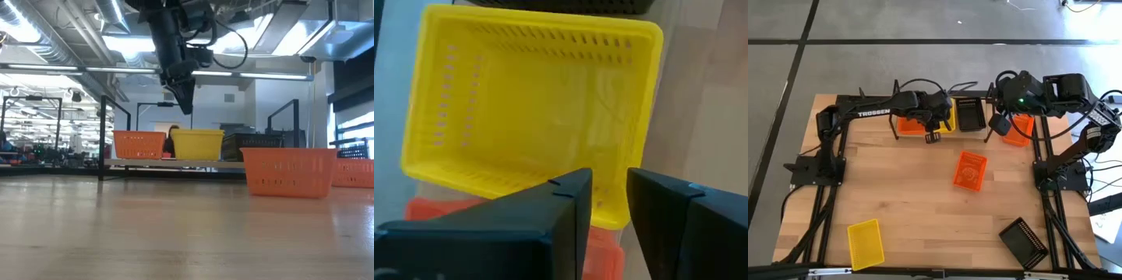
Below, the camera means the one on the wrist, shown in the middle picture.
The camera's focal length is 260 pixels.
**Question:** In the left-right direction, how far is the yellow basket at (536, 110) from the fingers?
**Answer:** 5.5 cm to the left

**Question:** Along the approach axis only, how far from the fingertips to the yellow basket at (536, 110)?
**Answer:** 12.5 cm

